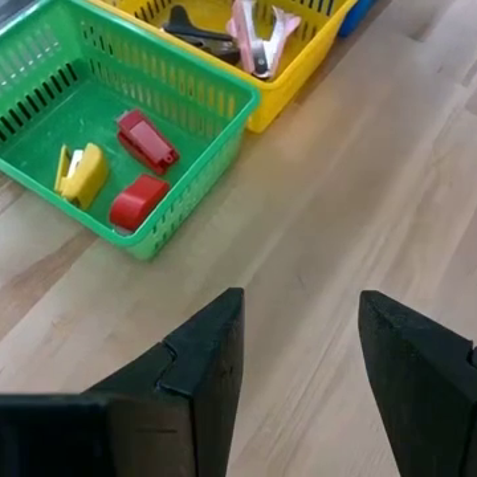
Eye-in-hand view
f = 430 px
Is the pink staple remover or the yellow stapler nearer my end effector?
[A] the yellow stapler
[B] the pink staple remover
[A] the yellow stapler
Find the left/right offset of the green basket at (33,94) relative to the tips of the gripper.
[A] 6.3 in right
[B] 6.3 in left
[B] 6.3 in left
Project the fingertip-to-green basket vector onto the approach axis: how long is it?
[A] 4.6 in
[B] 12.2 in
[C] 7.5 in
[C] 7.5 in
